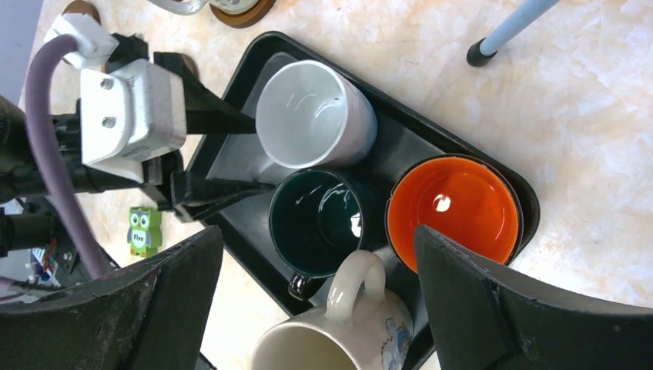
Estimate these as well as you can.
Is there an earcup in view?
no
Find the tray. Give the pixel, then the depth in mm.
(x=431, y=127), 286 mm
